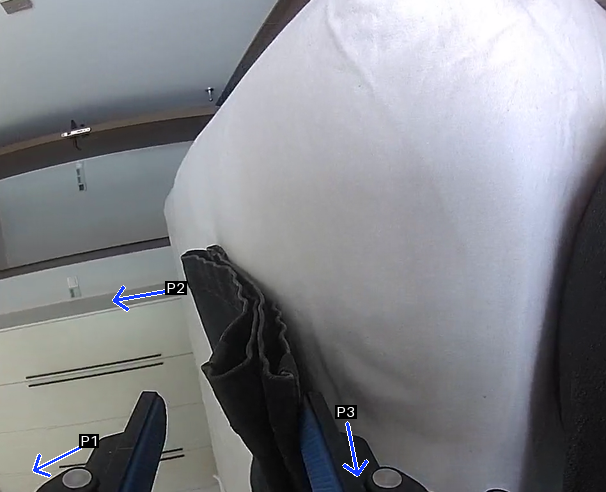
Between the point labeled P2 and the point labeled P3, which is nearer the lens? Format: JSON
{"value": "point labeled P3"}
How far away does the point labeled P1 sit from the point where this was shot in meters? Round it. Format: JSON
{"value_m": 2.3}
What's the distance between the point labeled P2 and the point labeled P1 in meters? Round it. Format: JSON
{"value_m": 1.7}
